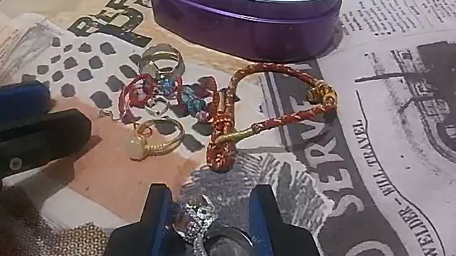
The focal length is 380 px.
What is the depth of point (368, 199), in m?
0.124
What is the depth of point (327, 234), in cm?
11.4
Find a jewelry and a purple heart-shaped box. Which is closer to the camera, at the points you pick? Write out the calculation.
Jewelry: pixel (136, 145), depth ≈ 15.1 cm
Purple heart-shaped box: pixel (255, 29), depth ≈ 17.3 cm
Compare the depths: 15.1 < 17.3
Closer to the camera: jewelry
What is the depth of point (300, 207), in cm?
12.5
